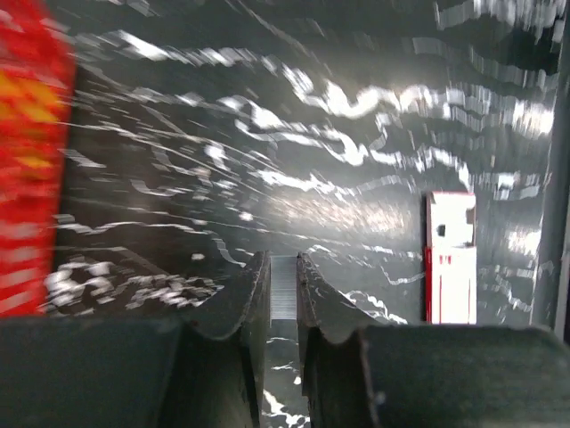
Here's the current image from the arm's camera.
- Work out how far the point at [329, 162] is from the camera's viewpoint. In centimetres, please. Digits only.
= 28.3
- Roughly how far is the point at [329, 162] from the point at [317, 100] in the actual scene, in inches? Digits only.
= 2.1
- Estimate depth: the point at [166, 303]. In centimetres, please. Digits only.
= 26.5
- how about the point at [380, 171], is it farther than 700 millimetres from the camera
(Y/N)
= N
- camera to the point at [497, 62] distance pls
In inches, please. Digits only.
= 12.0
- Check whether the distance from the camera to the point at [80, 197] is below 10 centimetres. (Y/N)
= N
